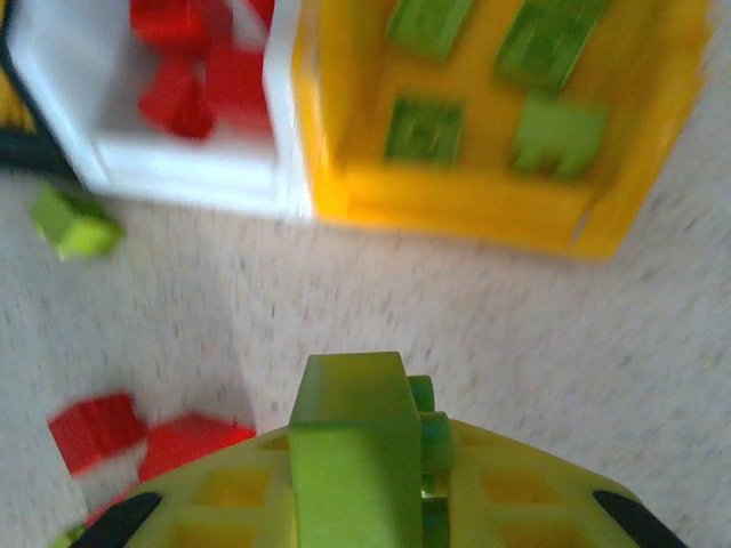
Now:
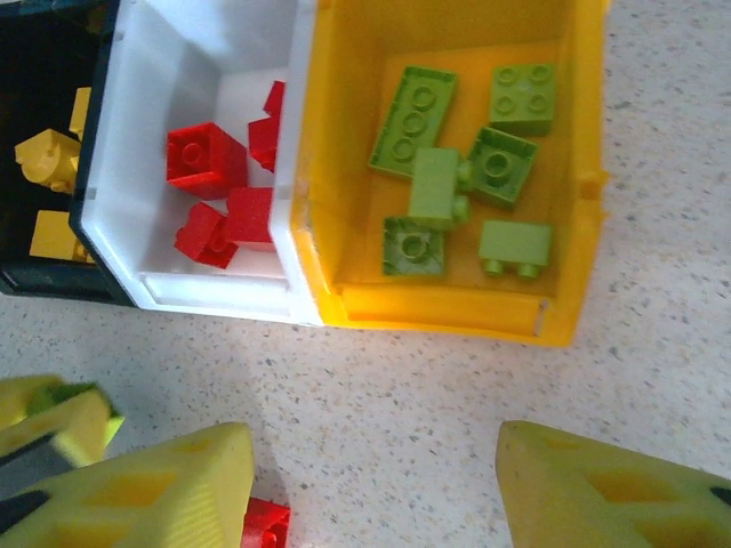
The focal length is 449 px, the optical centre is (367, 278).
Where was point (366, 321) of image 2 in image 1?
[368, 214]
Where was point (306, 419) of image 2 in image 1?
[283, 332]
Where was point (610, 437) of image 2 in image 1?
[630, 372]
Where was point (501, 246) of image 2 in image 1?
[542, 133]
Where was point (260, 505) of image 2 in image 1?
[223, 425]
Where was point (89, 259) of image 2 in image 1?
[25, 118]
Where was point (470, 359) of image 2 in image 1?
[481, 274]
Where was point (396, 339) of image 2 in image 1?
[397, 247]
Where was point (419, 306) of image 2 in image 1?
[437, 197]
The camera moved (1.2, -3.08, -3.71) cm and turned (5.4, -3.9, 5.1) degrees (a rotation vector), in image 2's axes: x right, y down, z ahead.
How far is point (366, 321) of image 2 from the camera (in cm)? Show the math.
Match in image 1: (368, 214)
Lens distortion: small
With the camera's turn undone = (368, 214) rotated by (-5.4, 3.9, -5.1) degrees = (395, 255)
Parallax in y = 255 − 321 = -66 px
Pixels from centre = 255 − 278 = -23 px
Depth = (focal length × move down − pixels from centre × move ahead) ÷ parallax = (449 × (-3.08) − (-23) × (-3.71)) ÷ (-66) = (-1382.92 − 85.33) ÷ (-66) = -1468.25 ÷ (-66) = 22.2 cm
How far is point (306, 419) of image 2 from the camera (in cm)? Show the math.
Match in image 1: (283, 332)
Lens distortion: small
With the camera's turn undone = (283, 332) rotated by (-5.4, 3.9, -5.1) degrees = (320, 381)
Parallax in y = 381 − 419 = -38 px
Pixels from centre = 381 − 278 = 103 px
Depth = (focal length × move down − pixels from centre × move ahead) ÷ parallax = (449 × (-3.08) − 103 × (-3.71)) ÷ (-38) = (-1382.92 − (-382.13)) ÷ (-38) = -1000.79 ÷ (-38) = 26.3 cm
